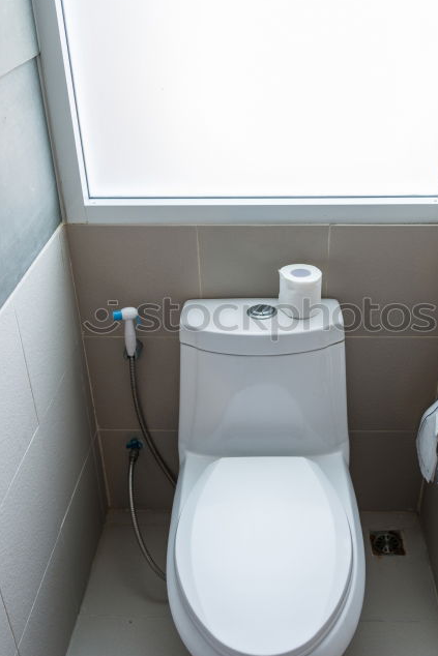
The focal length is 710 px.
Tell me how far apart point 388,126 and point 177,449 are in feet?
3.28

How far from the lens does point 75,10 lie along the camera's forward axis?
1.47 meters

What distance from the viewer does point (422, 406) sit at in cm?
186

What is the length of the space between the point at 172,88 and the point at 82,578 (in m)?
1.22

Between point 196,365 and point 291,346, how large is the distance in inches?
8.8

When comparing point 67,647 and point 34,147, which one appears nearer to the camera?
point 34,147

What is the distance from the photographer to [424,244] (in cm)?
162

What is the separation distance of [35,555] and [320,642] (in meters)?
0.62

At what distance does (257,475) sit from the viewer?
1.56m

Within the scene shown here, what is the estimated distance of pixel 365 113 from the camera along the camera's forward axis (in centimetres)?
154

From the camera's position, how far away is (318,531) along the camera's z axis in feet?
4.63

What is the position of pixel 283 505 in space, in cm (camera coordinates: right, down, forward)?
(13, 37, 147)

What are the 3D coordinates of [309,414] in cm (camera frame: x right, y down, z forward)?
(21, 20, 166)

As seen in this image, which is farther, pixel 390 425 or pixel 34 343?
pixel 390 425

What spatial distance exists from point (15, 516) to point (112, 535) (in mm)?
695

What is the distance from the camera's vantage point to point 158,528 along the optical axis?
2.04 m

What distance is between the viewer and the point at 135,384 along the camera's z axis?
182 cm

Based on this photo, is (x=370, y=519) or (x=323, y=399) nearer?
(x=323, y=399)

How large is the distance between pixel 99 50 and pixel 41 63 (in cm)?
12

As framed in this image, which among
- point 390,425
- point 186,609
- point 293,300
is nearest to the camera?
point 186,609

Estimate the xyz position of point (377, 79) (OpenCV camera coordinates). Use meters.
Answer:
(0.34, -0.53, 1.51)

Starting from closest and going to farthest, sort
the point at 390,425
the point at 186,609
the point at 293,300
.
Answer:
the point at 186,609 < the point at 293,300 < the point at 390,425

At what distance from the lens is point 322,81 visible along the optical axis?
1.51 meters
